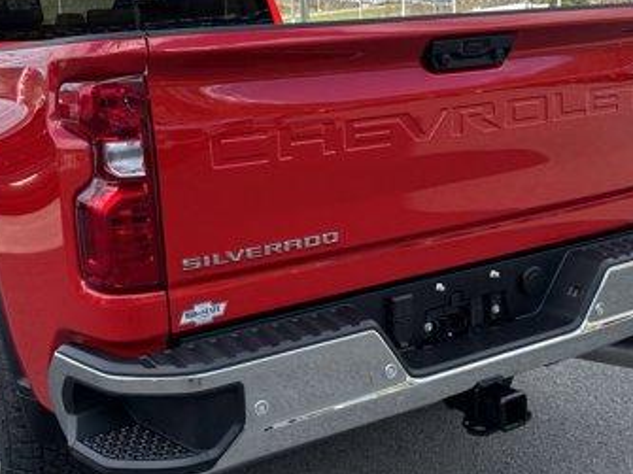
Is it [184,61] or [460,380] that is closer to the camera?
[184,61]

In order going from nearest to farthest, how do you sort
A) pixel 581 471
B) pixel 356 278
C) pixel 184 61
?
pixel 184 61 → pixel 356 278 → pixel 581 471

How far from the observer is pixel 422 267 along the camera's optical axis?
2706 millimetres

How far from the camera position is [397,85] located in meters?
2.53

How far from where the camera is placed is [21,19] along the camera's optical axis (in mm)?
4141

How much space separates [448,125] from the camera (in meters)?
2.65

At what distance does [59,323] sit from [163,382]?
1.27 feet

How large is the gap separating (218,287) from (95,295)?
1.01 feet

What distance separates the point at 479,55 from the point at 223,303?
1050 mm

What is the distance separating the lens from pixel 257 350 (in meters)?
2.30

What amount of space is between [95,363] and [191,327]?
0.25 meters

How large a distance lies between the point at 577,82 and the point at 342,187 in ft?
3.13

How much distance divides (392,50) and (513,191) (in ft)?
2.13

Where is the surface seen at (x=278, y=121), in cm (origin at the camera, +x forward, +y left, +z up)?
(233, 10, 30)

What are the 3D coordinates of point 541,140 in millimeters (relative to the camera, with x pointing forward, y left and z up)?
(2880, -700, 302)

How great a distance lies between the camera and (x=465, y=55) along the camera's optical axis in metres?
2.66

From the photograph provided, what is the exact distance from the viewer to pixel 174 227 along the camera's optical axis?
225 centimetres

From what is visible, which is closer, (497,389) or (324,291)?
(324,291)

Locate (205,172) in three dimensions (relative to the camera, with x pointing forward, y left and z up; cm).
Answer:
(225, 28, 16)

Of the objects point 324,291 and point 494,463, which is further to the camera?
point 494,463

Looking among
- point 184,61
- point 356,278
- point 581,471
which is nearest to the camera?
point 184,61

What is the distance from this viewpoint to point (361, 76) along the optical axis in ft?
8.08

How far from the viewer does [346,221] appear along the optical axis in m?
2.51
